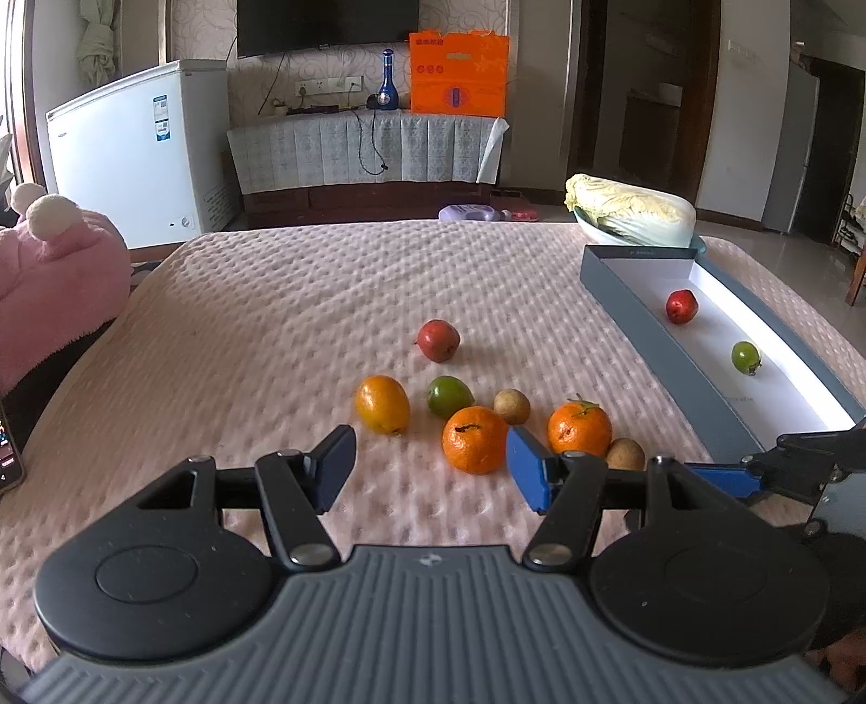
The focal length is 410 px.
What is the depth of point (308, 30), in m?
1.504
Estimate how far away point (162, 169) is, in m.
1.318
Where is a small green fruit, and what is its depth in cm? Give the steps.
Position in the image: (449, 394)
Edges: (428, 406), (465, 385)
Size in the image = sqrt((465 - 428)**2 + (406 - 385)**2) = 43 px
Physical size ~ 2.8 cm
Distance = focal length * physical size / size in the image = 410 * 2.8 / 43 = 26.7 cm
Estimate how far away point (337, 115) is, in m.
1.553
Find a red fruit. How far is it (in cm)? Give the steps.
Position in the image: (437, 338)
Edges: (420, 328), (455, 352)
Size in the image = sqrt((455 - 420)**2 + (352 - 328)**2) = 42 px
Physical size ~ 3.1 cm
Distance = focal length * physical size / size in the image = 410 * 3.1 / 42 = 30.3 cm
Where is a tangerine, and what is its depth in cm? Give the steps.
Position in the image: (473, 436)
Edges: (471, 473), (477, 406)
Size in the image = sqrt((477 - 471)**2 + (473 - 406)**2) = 67 px
Physical size ~ 3.9 cm
Distance = focal length * physical size / size in the image = 410 * 3.9 / 67 = 23.9 cm
